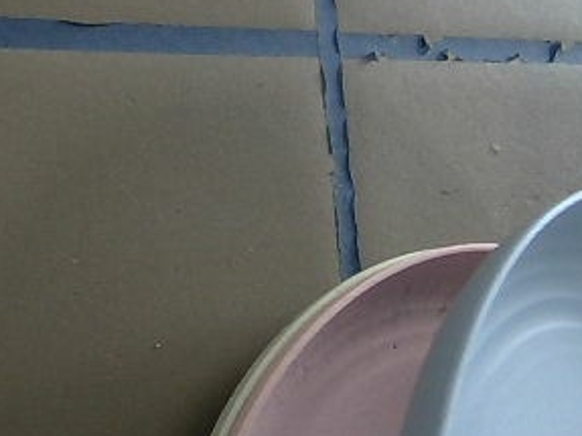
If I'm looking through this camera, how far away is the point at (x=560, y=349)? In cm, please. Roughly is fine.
About 30 cm.

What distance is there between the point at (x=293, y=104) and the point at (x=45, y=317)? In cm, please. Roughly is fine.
About 12 cm.

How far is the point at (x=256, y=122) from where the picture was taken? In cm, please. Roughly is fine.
About 33 cm.

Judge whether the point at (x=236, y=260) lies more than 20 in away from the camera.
Nope.

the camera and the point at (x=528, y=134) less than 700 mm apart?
Yep.

